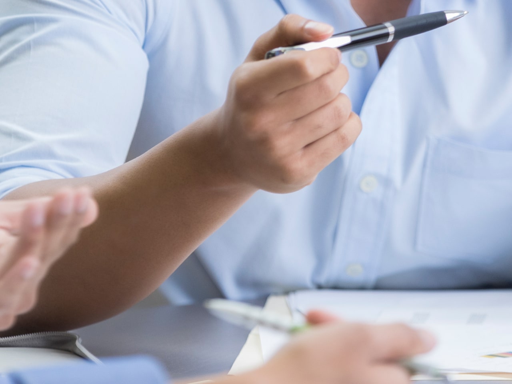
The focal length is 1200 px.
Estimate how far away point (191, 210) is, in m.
0.864
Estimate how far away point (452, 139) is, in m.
1.232
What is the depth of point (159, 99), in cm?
106.4
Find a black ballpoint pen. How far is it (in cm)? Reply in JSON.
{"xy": [378, 33], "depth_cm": 83.8}
